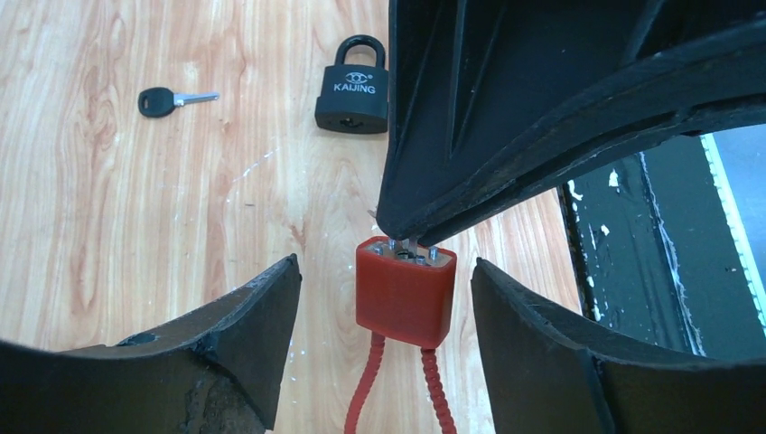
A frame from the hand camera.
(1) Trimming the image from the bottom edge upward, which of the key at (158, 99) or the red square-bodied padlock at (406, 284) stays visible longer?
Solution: the key
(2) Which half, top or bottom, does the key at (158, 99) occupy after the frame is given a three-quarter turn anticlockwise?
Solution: top
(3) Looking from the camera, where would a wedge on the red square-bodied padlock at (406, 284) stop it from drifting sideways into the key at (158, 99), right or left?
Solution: left
